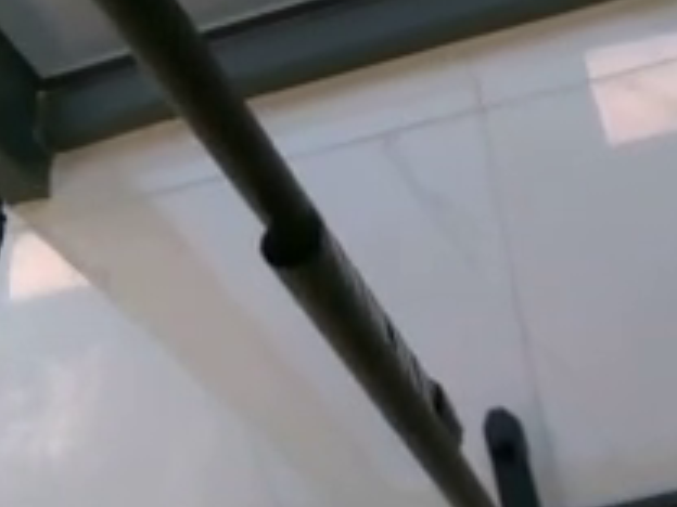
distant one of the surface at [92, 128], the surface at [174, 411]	the surface at [92, 128]
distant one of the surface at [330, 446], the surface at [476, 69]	the surface at [476, 69]
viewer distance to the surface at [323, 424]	121 centimeters
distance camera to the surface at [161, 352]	131 centimeters
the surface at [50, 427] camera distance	130 centimeters
